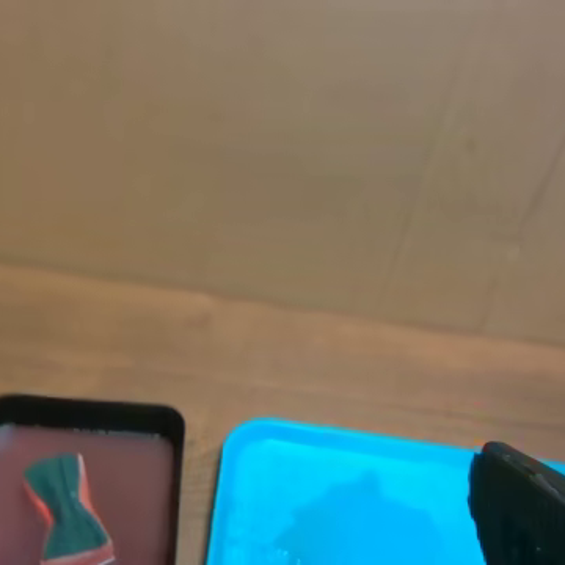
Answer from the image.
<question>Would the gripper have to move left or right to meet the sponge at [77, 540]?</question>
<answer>Confirmed: left.</answer>
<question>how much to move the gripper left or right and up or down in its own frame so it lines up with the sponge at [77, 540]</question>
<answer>Move the gripper 111 millimeters to the left and 270 millimeters down.</answer>
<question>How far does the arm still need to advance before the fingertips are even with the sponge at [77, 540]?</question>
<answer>Around 187 millimeters to go.</answer>
